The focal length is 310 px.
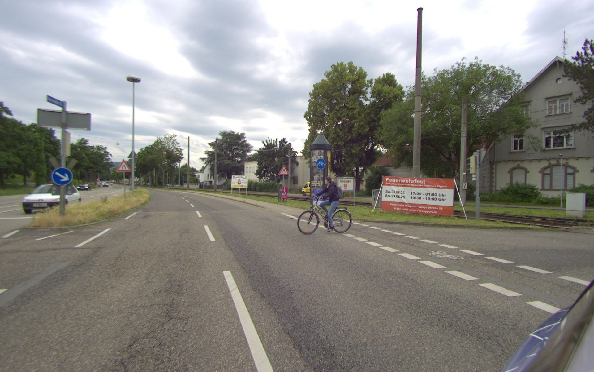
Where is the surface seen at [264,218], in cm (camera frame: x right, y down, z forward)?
(-124, 152, 1345)

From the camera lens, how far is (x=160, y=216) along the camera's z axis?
1367cm

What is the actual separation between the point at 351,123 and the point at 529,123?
24.9m

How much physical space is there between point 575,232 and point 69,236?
16.9 meters

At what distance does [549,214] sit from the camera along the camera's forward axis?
722 inches

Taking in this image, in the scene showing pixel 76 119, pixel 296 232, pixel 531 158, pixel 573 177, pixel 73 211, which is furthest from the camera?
pixel 531 158

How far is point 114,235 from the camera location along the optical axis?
862 centimetres

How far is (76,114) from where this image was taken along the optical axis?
10963mm

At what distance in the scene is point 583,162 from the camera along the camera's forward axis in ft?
102

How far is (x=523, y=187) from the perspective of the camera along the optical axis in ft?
103

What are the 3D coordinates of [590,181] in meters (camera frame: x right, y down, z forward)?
(29.70, -0.08, 30.69)

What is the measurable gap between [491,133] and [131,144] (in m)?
35.7

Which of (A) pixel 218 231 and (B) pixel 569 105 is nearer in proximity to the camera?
(A) pixel 218 231

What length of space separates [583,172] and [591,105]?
21.1 ft

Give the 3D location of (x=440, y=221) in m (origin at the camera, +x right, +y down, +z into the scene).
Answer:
(5.85, 1.50, 12.21)

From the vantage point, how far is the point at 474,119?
97.6ft

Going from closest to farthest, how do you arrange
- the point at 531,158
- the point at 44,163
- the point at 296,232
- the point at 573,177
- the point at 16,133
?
1. the point at 296,232
2. the point at 573,177
3. the point at 531,158
4. the point at 16,133
5. the point at 44,163

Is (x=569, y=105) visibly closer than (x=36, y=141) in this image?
Yes

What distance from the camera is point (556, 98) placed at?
32.8m

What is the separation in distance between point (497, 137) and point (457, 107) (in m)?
11.9

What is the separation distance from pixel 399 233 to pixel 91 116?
11362 mm

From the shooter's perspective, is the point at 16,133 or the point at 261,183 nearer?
the point at 16,133

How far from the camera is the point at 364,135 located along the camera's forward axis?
172 feet
